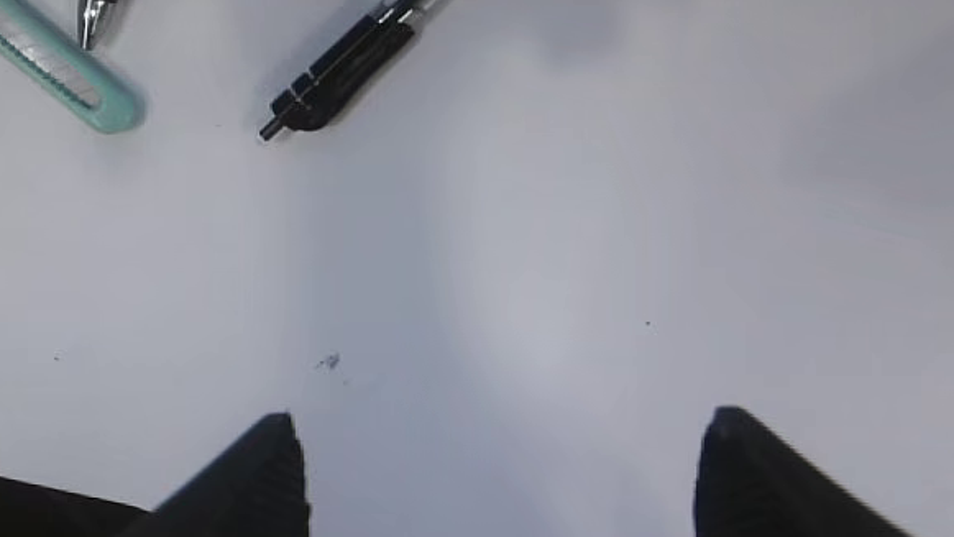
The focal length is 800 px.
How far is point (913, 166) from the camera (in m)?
0.270
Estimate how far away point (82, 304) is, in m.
0.276
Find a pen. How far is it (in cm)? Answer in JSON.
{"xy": [404, 17], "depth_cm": 24.6}
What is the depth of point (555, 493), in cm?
29.9
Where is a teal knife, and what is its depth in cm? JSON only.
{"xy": [58, 66], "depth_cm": 25.0}
